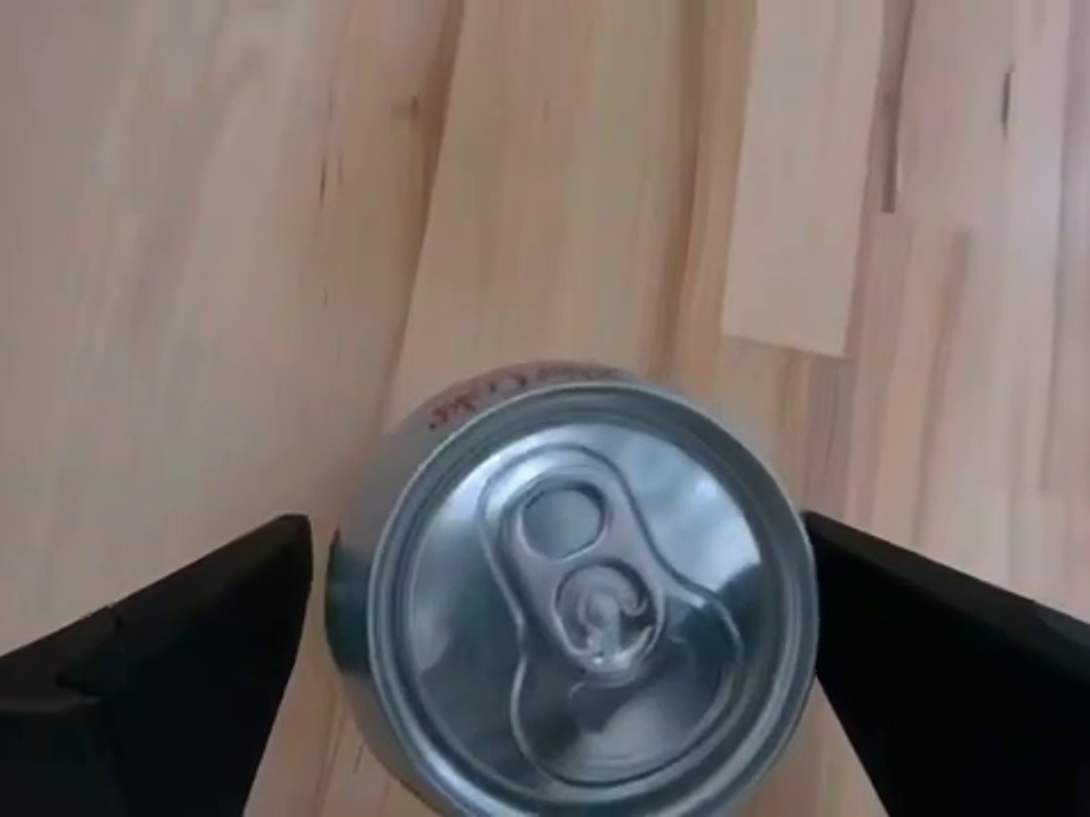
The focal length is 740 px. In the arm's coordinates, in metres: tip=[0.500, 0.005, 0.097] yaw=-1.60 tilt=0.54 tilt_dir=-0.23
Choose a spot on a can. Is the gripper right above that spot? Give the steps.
Can: at (573, 593)
Spot straight below the gripper: (554, 538)
Gap right in the image ~ -0.003 m
Gap up in the image ~ -0.006 m
Image right, in the arm's axes = (cos(yaw), sin(yaw)) = (cos(-1.60), sin(-1.60)) = (-0.029, -1.000)
Image up, in the arm's axes = (-sin(yaw), cos(yaw)) = (1.000, -0.029)
Move = gap right * image right + gap up * image up = -0.003 * (-0.029, -1.000) + (-0.006) * (1.000, -0.029) = (-0.006, 0.003) m
Goal = tip + move = (0.500, 0.005) + (-0.006, 0.003) = (0.494, 0.008) m
Distance to move = sqrt((-0.006)**2 + 0.003**2) = 0.007 m
Lined up (within 0.02 m)? 0.007 < 0.02, so yes
